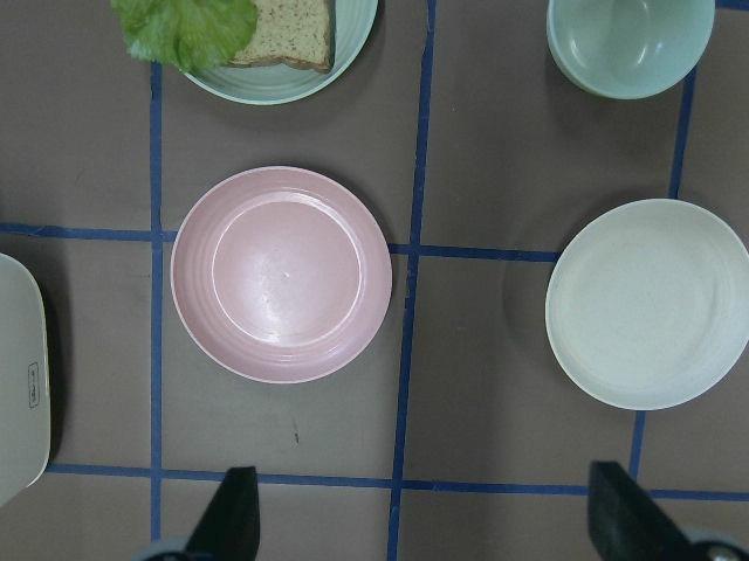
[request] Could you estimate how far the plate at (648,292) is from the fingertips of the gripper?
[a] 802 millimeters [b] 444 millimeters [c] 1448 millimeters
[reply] [b]
